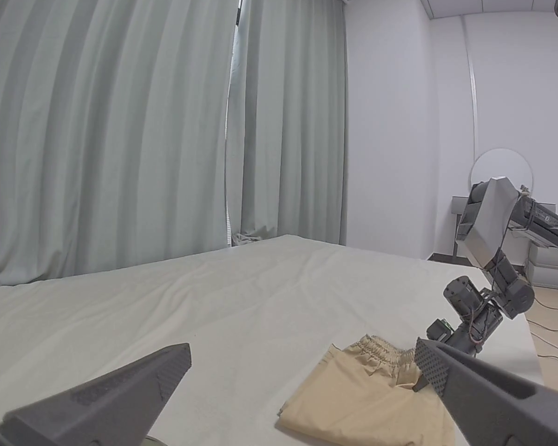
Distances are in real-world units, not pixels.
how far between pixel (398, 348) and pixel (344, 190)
2.0 m

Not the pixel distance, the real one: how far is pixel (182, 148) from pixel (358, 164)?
1.7 m

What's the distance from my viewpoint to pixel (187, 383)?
0.4 m

